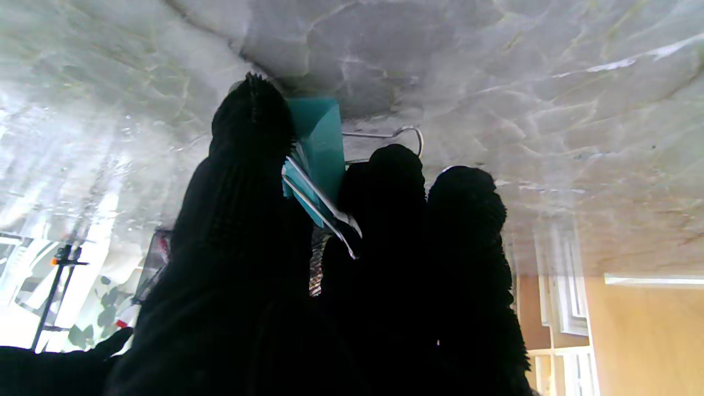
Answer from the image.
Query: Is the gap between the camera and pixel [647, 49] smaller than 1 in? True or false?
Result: false
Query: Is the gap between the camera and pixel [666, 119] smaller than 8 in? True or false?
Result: true
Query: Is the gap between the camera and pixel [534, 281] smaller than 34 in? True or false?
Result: true
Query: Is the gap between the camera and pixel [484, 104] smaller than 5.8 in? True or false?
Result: true
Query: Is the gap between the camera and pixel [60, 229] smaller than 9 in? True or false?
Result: false
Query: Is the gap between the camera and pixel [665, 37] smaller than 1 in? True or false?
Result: false
